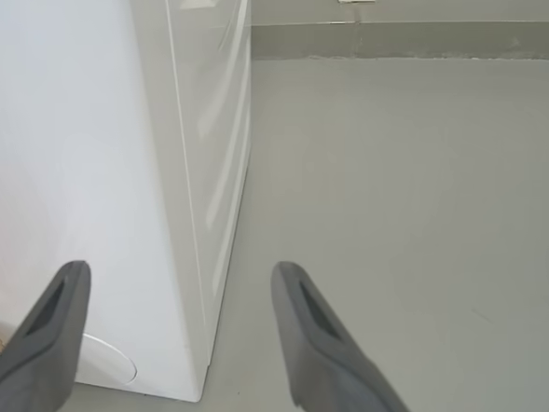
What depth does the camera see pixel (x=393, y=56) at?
Approx. 35.9 inches.
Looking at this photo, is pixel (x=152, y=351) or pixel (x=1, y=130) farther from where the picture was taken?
Pixel (x=152, y=351).
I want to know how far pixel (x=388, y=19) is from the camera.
Approx. 34.7 inches.
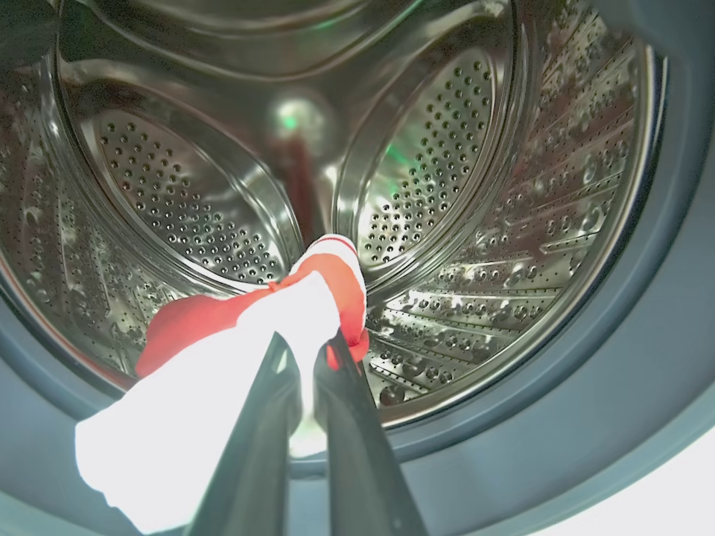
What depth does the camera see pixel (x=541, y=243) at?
Approx. 14.3 inches.
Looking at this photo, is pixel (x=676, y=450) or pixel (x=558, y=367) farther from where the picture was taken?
Pixel (x=558, y=367).
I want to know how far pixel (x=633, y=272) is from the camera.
Approx. 6.9 inches.
